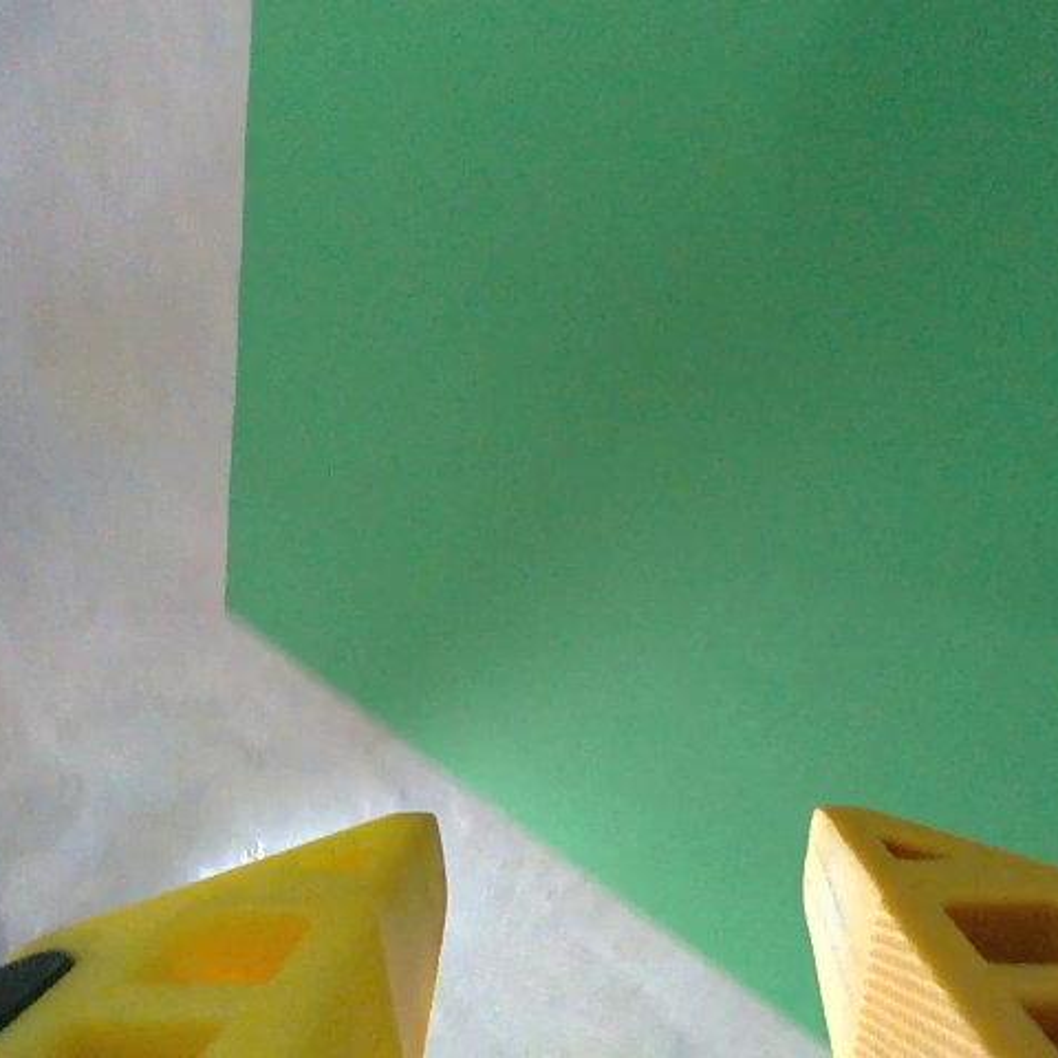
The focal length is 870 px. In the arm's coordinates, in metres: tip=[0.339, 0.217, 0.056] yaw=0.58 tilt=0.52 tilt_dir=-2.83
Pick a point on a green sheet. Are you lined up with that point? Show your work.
Green sheet: at (779, 408)
Going straight down, the gripper lands at: (769, 675)
Error right in the picture ≈ 0.000 m
Error up in the picture ≈ 0.040 m
Picture right, in the arm's axes = (cos(yaw), sin(yaw)) = (cos(0.58), sin(0.58)) = (0.836, 0.548)
Picture up, in the arm's axes = (-sin(yaw), cos(yaw)) = (-0.548, 0.836)
Move = error right · picture right + error up · picture up = 0.000 · (0.836, 0.548) + 0.040 · (-0.548, 0.836) = (-0.022, 0.033) m
New position = tip + move = (0.339, 0.217) + (-0.022, 0.033) = (0.317, 0.250) m
Length of the move = √((-0.022)² + 0.033²) = 0.040 m
Lined up (within 0.02 m)? 0.040 ≥ 0.02, so no
